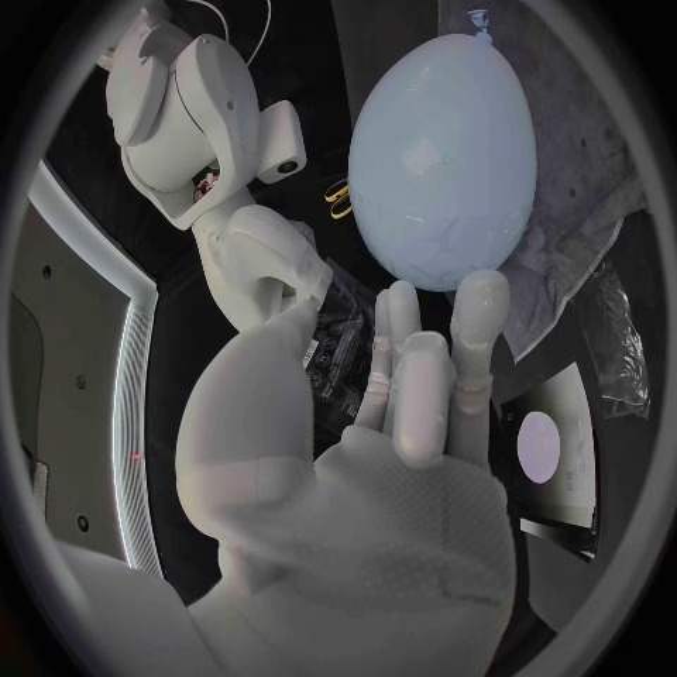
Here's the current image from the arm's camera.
[request] Check whether pixel (397,260) lies at a greater depth than pixel (416,232).
[reply] Yes.
[request] Of pixel (361,172) and pixel (429,145), which sits deeper in the scene?
[reply] In terms of distance to the camera, between pixel (361,172) and pixel (429,145) the larger belongs to pixel (361,172).
[request] What's the straight distance from pixel (429,145) over to pixel (498,236)?
[reply] The real-world distance between pixel (429,145) and pixel (498,236) is approximately 7.0cm.
[request] Tell me the distance between pixel (444,274) and pixel (429,236).
[reply] Straight-line distance, pixel (444,274) to pixel (429,236): 3.3cm.
[request] Checking: how far is pixel (498,236) from my camera right now?
[reply] Pixel (498,236) is at a depth of 10.1cm.
